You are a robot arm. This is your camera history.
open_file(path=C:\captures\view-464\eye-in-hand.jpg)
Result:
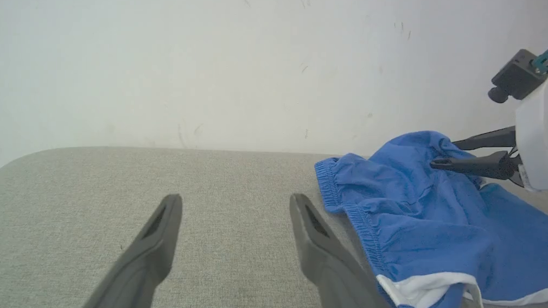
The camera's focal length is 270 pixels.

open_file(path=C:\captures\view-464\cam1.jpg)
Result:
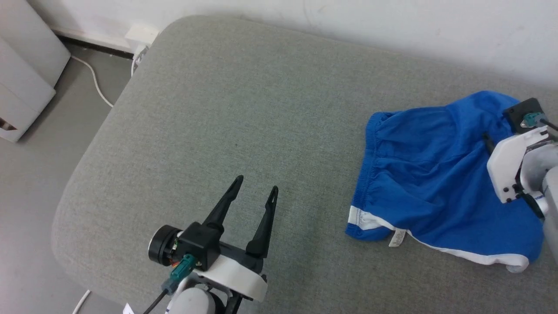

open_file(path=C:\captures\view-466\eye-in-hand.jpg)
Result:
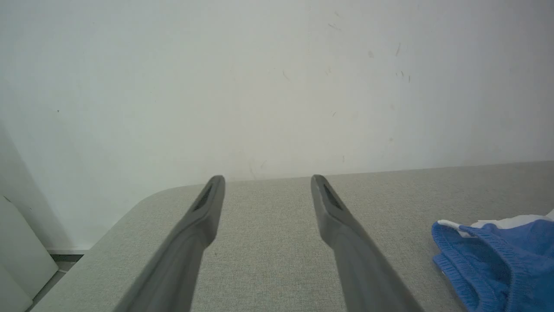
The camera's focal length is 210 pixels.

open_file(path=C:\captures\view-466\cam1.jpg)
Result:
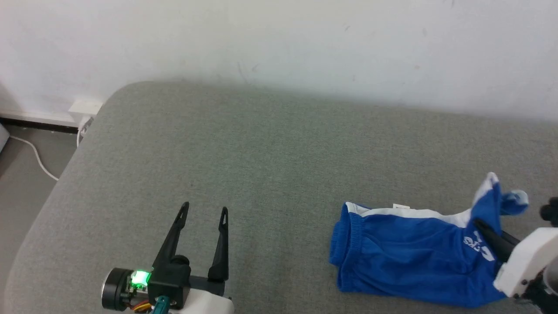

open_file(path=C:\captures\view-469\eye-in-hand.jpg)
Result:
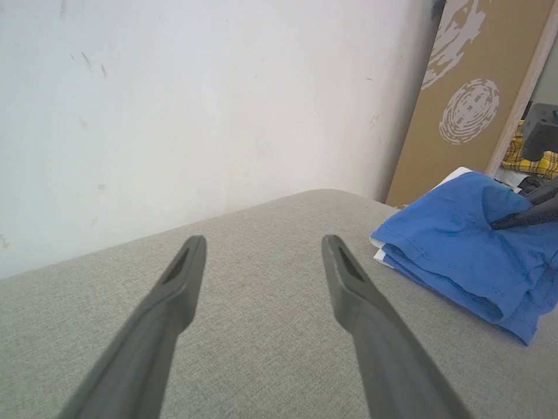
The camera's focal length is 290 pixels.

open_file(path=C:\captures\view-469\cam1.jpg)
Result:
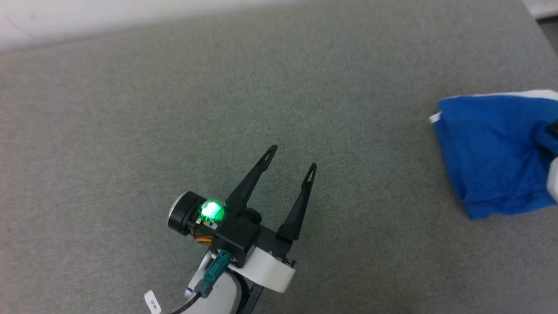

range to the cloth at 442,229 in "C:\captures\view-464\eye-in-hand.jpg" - 22.8 cm.
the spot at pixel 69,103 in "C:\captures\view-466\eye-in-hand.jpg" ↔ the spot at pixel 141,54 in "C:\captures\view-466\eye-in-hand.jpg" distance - 26.7 cm.
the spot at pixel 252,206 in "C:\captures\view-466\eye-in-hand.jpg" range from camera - 38.7 cm.
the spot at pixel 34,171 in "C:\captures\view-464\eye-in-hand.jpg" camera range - 33.8 cm.
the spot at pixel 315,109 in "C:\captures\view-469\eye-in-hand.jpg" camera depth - 66.8 cm.
